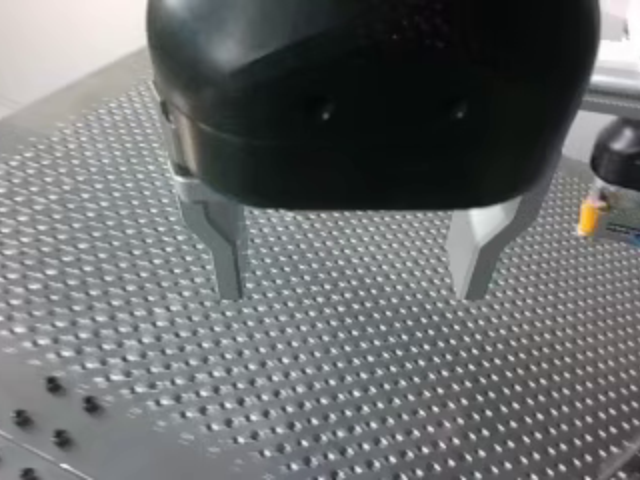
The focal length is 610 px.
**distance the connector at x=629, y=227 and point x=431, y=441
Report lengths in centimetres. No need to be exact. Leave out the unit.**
21

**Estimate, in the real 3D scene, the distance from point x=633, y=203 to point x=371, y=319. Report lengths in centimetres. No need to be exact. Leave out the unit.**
22

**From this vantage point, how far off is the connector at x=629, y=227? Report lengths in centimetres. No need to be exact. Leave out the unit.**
44

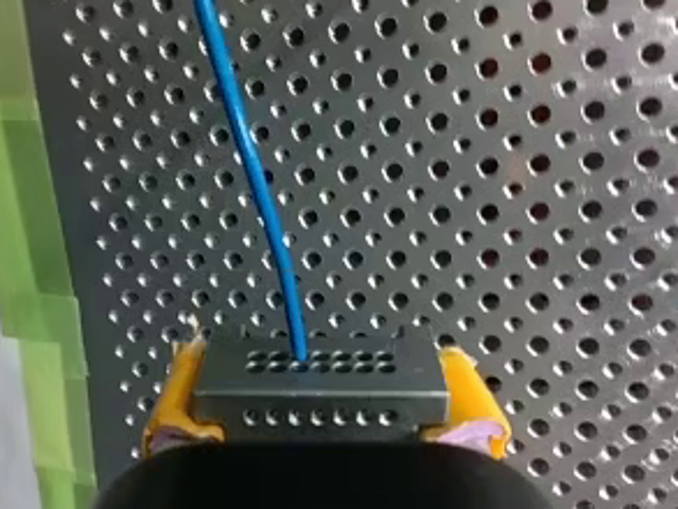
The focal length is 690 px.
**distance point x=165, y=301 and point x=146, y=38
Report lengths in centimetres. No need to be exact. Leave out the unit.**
13

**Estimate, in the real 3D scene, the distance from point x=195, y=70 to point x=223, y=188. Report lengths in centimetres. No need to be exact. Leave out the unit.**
5

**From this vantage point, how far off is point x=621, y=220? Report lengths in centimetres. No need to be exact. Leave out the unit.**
29

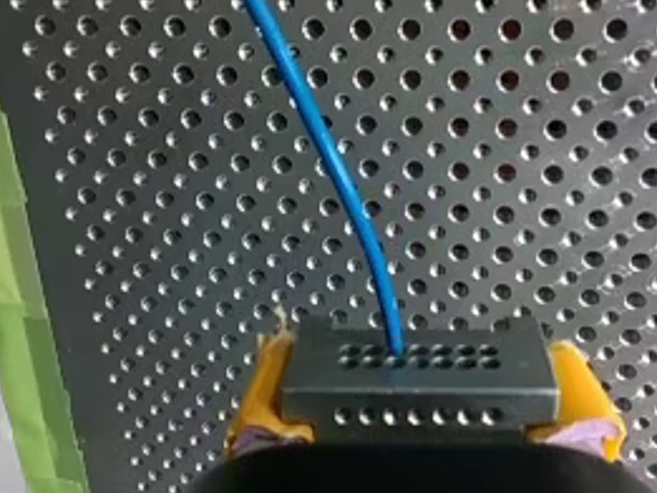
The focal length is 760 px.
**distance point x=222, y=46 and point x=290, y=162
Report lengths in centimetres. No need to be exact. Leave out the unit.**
6

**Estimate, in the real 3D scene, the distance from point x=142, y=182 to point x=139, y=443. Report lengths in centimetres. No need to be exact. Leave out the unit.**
17

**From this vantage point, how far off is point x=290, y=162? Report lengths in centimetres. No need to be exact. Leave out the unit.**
35

